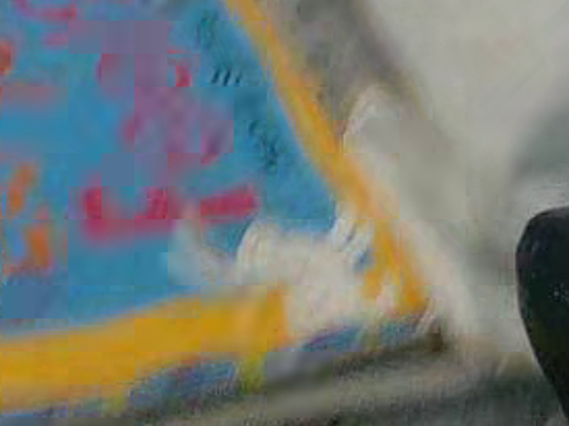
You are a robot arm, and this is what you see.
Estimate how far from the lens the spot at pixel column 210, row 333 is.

188 mm.

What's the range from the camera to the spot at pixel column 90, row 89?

221 mm.

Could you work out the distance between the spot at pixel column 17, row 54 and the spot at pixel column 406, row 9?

103 mm.

